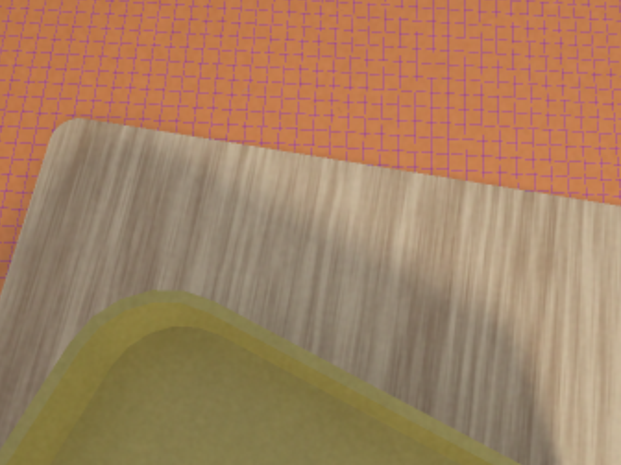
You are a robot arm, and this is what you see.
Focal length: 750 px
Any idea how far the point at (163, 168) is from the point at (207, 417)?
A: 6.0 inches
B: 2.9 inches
A
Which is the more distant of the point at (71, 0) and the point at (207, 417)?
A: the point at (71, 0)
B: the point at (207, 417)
A
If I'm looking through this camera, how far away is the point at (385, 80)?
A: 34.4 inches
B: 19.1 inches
B
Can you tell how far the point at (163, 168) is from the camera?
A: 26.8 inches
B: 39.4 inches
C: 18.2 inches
C
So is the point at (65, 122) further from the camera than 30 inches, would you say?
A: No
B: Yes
A
